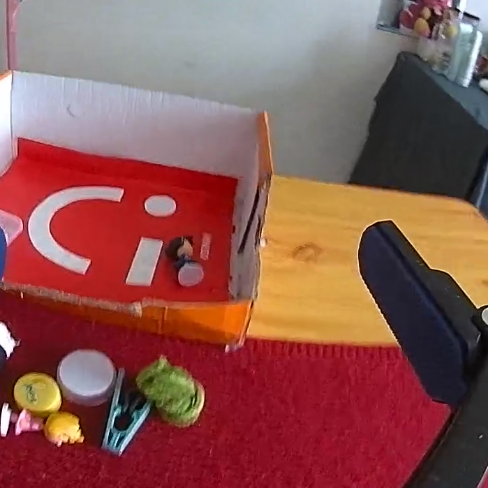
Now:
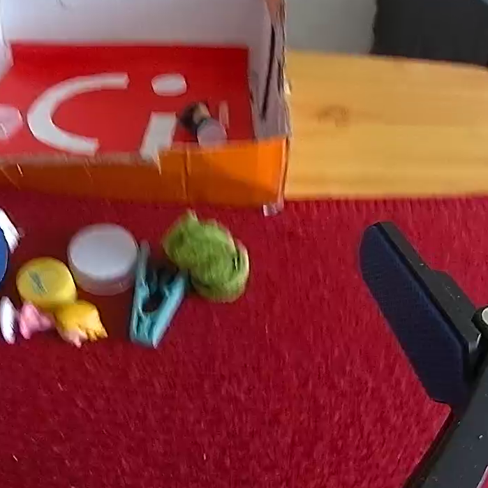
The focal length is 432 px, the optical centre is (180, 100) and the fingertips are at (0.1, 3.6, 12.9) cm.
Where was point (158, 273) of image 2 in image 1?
[129, 398]
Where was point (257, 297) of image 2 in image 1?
[207, 425]
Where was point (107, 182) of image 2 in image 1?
[94, 313]
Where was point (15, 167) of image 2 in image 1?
[16, 291]
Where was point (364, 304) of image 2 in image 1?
[294, 438]
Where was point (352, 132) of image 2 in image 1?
[319, 273]
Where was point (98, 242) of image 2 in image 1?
[83, 365]
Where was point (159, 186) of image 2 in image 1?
[138, 322]
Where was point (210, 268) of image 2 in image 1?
[171, 404]
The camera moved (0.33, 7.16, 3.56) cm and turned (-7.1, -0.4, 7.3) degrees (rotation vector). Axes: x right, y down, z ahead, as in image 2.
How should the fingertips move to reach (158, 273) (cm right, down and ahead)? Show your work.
Match in image 1: (129, 398)
Lens distortion: too large to triangulate
Depth ≈ 20.6 cm
Right of the camera ≈ -1.1 cm
Down from the camera ≈ 8.7 cm
From the fingertips = (right, down, depth) − fingertips = (-1.1, 8.7, 20.6) − (0.1, 3.6, 12.9) = (-1.2, 5.1, 7.7) cm
Would the fingertips close on that exact spot? no
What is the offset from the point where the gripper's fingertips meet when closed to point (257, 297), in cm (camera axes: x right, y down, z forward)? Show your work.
Match in image 1: (207, 425)
Lens distortion: too large to triangulate
Depth ≈ 20.3 cm
Right of the camera ≈ 4.0 cm
Down from the camera ≈ 10.1 cm
From the fingertips = (right, down, depth) − fingertips = (4.0, 10.1, 20.3) − (0.1, 3.6, 12.9) = (3.9, 6.5, 7.4) cm
Would the fingertips close on that exact spot? no
